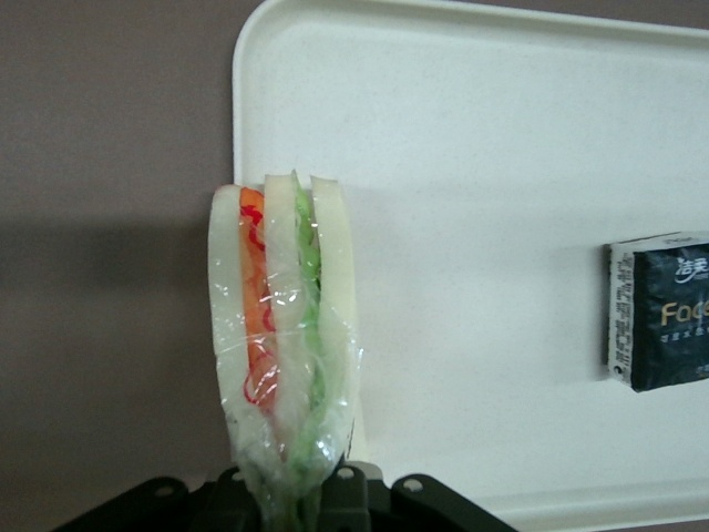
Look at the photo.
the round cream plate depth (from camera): Not in view.
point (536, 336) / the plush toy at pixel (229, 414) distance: No plush toy in this image.
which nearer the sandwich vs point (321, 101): The sandwich.
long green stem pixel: Not in frame.
